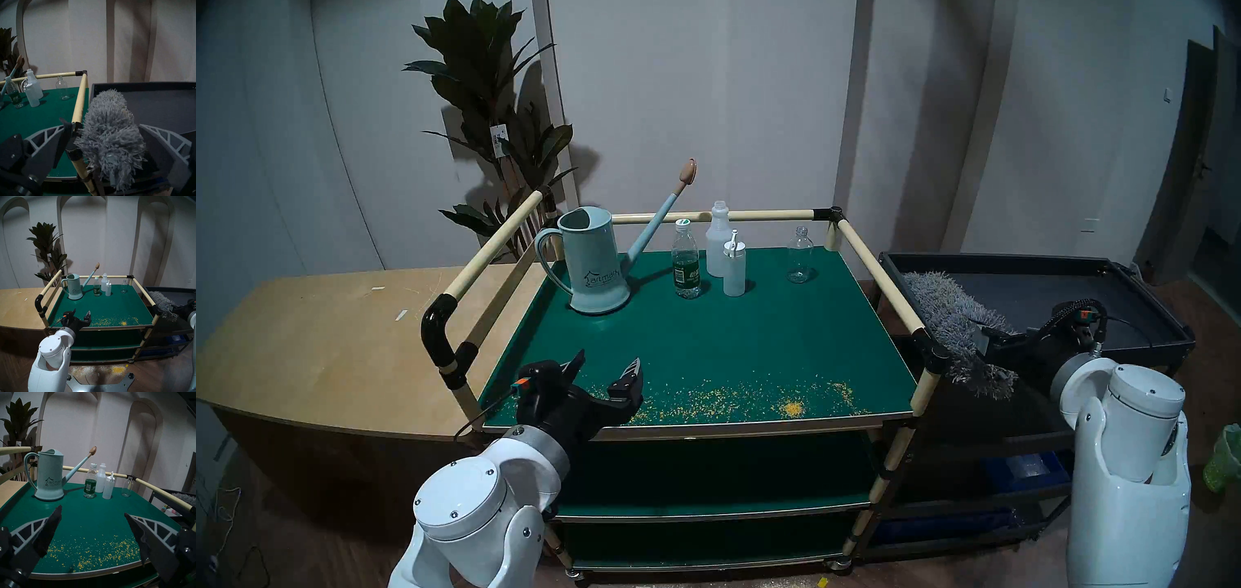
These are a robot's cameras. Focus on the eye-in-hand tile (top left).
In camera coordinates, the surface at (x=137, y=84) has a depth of 49 centimetres.
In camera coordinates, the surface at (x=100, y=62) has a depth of 145 centimetres.
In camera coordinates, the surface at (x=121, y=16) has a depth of 132 centimetres.
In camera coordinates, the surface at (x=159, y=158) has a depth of 7 centimetres.
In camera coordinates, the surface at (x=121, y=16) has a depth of 132 centimetres.
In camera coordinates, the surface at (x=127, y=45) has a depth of 153 centimetres.
